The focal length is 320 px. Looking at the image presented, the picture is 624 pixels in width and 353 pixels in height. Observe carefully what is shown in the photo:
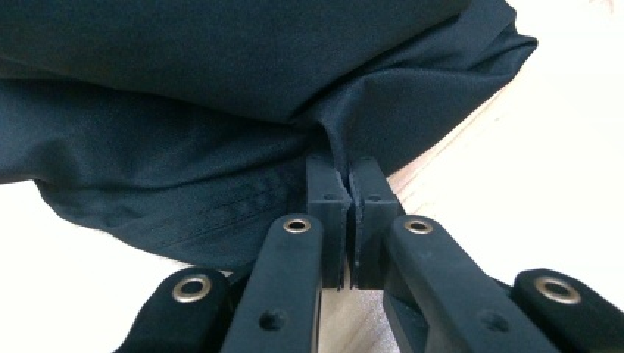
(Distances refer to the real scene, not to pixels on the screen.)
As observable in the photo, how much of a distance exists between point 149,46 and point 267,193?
51 millimetres

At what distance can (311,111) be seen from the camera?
0.096 meters

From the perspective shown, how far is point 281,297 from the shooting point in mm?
54

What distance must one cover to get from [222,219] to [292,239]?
0.037 m

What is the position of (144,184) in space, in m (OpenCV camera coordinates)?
(-0.053, 0.002, 0.101)

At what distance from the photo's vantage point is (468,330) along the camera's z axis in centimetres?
4.6

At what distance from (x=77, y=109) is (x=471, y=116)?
0.439ft

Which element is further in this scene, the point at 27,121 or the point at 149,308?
the point at 27,121

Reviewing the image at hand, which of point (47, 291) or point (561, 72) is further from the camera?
point (561, 72)

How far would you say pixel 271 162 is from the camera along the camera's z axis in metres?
0.107

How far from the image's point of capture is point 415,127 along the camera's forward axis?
0.111m

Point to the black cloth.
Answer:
[221,111]

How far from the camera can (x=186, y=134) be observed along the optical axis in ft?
0.340

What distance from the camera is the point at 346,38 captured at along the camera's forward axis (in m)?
0.087

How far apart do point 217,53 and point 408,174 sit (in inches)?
2.79

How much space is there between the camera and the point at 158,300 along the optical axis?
0.055 metres

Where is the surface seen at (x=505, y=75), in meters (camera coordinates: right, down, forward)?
(0.076, -0.040, 0.125)

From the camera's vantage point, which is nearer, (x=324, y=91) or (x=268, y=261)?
(x=268, y=261)
